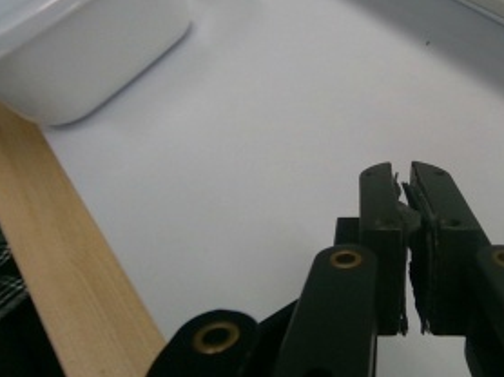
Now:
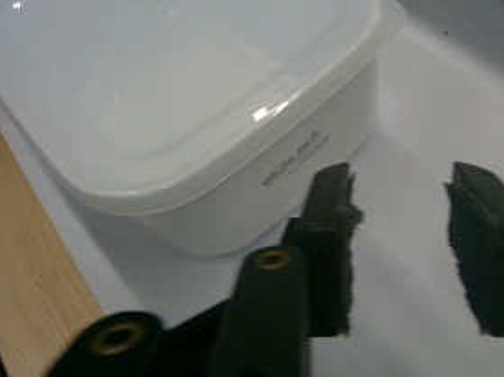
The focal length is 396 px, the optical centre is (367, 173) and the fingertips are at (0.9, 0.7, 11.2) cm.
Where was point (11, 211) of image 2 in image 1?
[49, 200]
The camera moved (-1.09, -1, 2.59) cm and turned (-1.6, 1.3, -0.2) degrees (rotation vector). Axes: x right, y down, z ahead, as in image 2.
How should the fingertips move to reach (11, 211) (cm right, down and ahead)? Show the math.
Same point in image 1: (49, 200)
Lens distortion: small
Corrected for the turn = (49, 200) rotated by (1.6, -1.3, 0.2) degrees = (34, 188)
Shift in x = 34 - 11 = 23 px
Pixels from centre = 34 - 367 = -333 px
Depth = (focal length * move right - pixels from centre * move ahead) / shift = (396 * (-1.09) - (-333) * 2.59) / 23 = (-431.64 - (-862.47)) / 23 = 430.83 / 23 = 18.7 cm
Right of the camera: about -17.0 cm
Down from the camera: about 1.8 cm
Offset = (right, down, depth) - fingertips = (-17.0, 1.8, 18.7) - (0.9, 0.7, 11.2) = (-17.9, 1.1, 7.5) cm
Would closing now pinch that exact spot? no
